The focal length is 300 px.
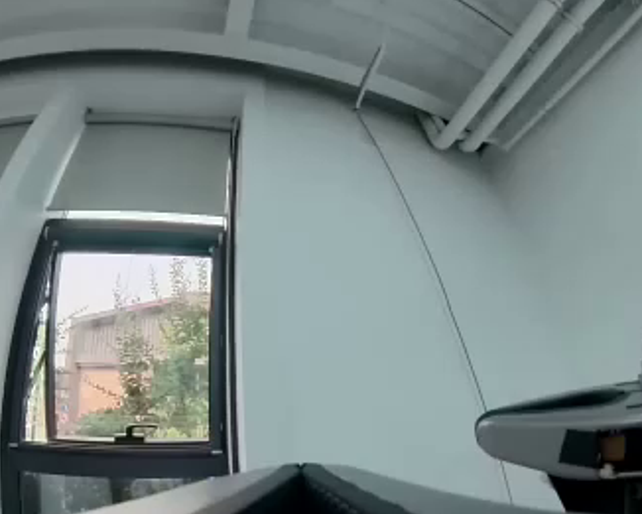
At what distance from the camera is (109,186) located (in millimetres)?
1037

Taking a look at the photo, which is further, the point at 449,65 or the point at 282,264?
the point at 449,65

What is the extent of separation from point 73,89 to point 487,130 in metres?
2.074

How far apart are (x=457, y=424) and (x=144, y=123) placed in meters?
1.792

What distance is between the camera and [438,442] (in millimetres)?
742

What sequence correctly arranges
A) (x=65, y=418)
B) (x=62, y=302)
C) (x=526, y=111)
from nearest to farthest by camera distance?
(x=65, y=418) < (x=62, y=302) < (x=526, y=111)

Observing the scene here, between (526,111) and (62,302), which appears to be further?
(526,111)

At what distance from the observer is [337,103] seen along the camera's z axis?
1.540 metres

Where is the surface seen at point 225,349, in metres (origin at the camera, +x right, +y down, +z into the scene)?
(-0.316, 0.299, 0.914)

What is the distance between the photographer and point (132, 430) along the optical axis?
0.838m

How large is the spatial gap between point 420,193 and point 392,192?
0.548 ft

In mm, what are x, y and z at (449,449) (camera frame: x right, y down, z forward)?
(405, 566, 741)

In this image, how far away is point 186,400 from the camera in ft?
3.111

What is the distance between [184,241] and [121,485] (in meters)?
0.946

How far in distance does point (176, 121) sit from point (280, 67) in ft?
1.986

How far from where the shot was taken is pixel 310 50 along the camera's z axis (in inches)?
54.42

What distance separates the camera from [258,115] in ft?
4.062

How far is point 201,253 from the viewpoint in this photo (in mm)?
1155

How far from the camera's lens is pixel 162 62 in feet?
4.138

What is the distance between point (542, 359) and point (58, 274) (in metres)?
2.059

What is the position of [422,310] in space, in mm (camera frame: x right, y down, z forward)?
(348, 173, 981)

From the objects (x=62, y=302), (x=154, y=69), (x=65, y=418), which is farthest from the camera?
(x=154, y=69)

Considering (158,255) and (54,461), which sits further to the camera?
(158,255)
